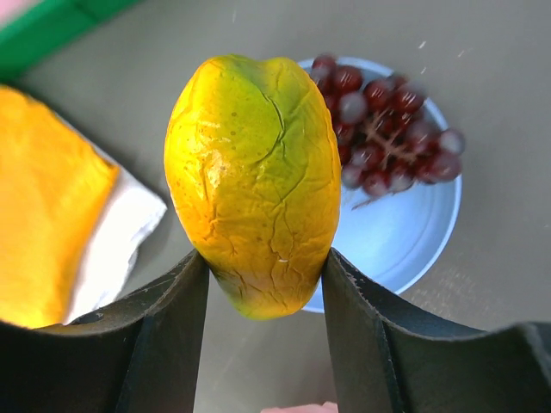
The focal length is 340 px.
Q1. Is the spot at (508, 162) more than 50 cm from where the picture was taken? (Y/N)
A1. N.

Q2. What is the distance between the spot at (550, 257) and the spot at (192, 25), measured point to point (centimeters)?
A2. Straight line: 36.6 cm.

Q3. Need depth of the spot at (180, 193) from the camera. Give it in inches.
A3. It's about 4.2 in away.

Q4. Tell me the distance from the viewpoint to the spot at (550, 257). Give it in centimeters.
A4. Estimated at 24.9 cm.

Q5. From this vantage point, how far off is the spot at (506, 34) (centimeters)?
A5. Roughly 25.3 cm from the viewpoint.

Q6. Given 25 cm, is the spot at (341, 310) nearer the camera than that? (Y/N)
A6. Y.

